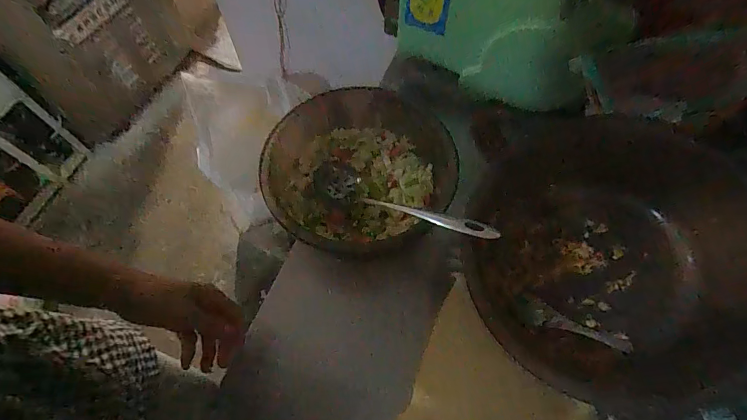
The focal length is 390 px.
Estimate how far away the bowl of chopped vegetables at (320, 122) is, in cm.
57.2
